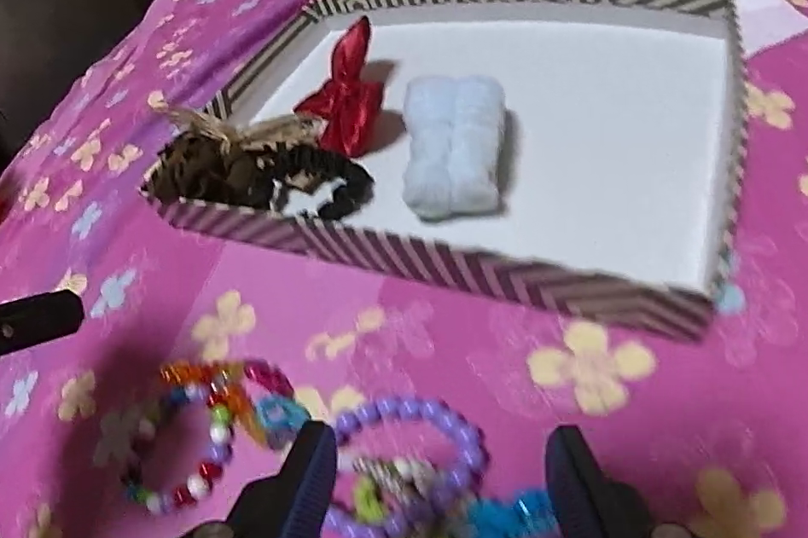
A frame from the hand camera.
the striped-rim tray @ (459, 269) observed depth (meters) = 0.208
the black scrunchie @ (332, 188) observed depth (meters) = 0.289
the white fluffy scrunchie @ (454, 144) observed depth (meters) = 0.228
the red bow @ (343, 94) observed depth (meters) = 0.304
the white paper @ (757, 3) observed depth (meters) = 0.279
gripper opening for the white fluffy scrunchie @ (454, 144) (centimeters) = 4.3
